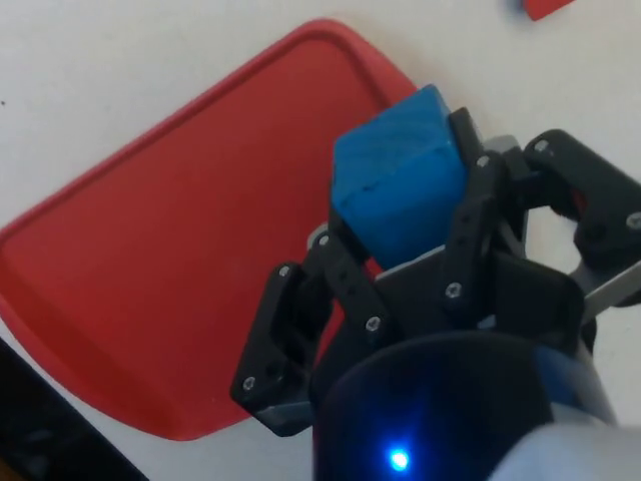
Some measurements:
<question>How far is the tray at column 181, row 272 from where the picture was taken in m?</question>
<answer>The depth of the tray at column 181, row 272 is 0.485 metres.</answer>
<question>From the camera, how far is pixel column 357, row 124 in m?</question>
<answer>From where the picture was taken, pixel column 357, row 124 is about 0.404 metres away.</answer>
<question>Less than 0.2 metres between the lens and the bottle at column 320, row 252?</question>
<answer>I can't spot any bottle.</answer>
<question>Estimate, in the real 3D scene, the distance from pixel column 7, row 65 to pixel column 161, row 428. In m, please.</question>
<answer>Measured point to point, pixel column 7, row 65 and pixel column 161, row 428 are 0.335 metres apart.</answer>
